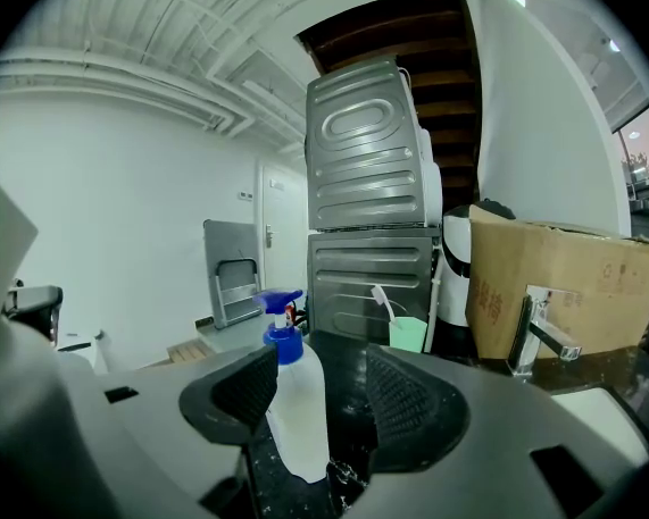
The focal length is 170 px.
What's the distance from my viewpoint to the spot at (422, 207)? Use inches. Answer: 20.9
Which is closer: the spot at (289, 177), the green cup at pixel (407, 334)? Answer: green cup at pixel (407, 334)
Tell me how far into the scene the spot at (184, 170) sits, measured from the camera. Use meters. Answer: 1.383
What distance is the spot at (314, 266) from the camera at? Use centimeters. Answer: 76.7
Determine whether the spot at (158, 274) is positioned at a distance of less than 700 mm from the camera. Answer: No
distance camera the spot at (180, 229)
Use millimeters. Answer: 1410
